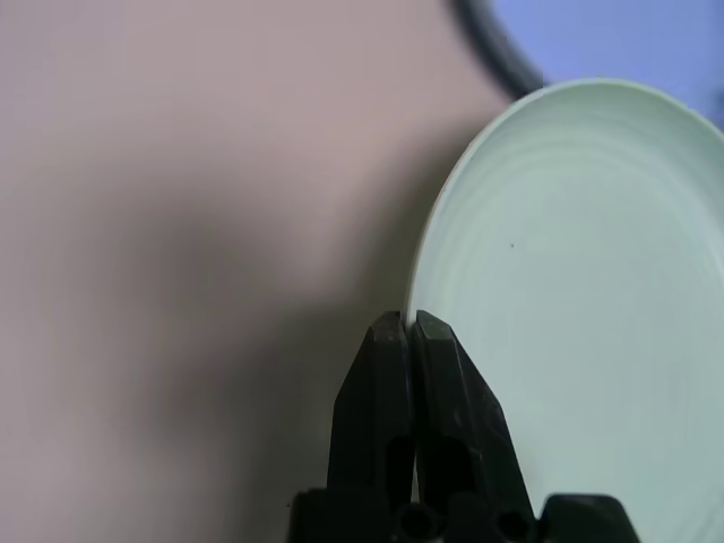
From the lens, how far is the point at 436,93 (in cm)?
20.3

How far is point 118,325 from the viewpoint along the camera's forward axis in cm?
14.6

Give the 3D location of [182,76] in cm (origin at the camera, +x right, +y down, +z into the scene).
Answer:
(-7.0, -7.7, 17.0)

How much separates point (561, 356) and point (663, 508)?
0.066 meters

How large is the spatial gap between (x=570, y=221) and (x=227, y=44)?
0.152m

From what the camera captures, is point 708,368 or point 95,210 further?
point 708,368

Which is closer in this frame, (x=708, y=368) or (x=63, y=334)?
(x=63, y=334)

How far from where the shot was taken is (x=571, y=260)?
6.48 inches

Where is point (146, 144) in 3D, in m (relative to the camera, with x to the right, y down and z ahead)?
(-0.080, -0.048, 0.161)

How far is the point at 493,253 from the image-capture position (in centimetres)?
15.4

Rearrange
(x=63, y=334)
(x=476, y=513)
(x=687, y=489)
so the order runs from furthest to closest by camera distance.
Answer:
1. (x=687, y=489)
2. (x=63, y=334)
3. (x=476, y=513)

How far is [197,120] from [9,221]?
0.071 m

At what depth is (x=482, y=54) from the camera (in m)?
0.212

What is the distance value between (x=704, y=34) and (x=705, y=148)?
138 mm

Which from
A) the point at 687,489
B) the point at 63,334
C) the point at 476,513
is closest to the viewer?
the point at 476,513

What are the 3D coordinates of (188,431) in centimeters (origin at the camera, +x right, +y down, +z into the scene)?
(-5.8, 5.2, 14.6)

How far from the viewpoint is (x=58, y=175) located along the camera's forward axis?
0.150 meters

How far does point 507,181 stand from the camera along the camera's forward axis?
15.5 centimetres

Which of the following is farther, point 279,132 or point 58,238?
point 279,132

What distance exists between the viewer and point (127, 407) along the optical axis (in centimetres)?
14.2

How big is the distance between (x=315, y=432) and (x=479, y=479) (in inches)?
3.96

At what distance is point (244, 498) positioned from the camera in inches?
5.81
